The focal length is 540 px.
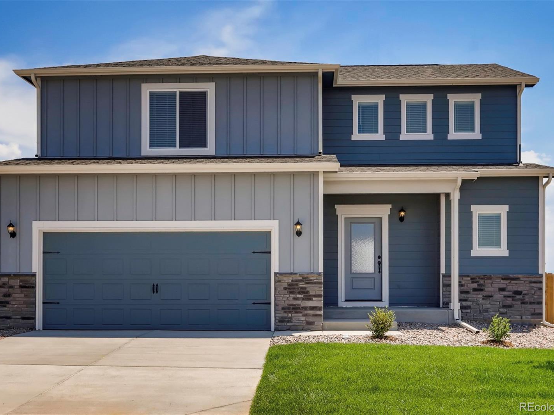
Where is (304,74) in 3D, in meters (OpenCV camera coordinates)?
(0.61, -2.93, 11.85)

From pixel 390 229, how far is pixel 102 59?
8.09 m

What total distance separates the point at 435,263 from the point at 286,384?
725 cm

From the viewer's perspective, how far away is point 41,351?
8588mm

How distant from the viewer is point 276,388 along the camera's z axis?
6.19 meters

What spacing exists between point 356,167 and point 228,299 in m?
4.38

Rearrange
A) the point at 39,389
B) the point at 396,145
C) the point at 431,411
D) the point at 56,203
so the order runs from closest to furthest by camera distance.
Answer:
1. the point at 431,411
2. the point at 39,389
3. the point at 56,203
4. the point at 396,145

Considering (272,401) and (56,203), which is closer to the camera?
(272,401)

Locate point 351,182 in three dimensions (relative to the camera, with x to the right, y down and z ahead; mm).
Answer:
(1620, -539, 11684)

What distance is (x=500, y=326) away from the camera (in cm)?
917

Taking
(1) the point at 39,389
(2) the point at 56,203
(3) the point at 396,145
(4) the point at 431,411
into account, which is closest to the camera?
(4) the point at 431,411

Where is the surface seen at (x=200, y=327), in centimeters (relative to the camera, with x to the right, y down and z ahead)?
(-153, 243, 1076)

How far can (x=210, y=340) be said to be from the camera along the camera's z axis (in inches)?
376

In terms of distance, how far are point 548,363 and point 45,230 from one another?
9.27 meters

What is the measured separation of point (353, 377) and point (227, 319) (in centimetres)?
465

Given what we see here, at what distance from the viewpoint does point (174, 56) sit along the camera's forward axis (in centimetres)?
1326

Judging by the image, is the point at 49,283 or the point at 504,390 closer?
the point at 504,390

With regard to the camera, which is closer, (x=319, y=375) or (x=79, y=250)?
(x=319, y=375)

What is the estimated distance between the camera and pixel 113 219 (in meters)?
10.7

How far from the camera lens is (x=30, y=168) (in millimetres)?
10567

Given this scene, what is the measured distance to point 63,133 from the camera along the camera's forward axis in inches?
477

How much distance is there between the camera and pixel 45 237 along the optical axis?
1090cm

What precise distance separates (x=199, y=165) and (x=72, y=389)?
16.6 ft
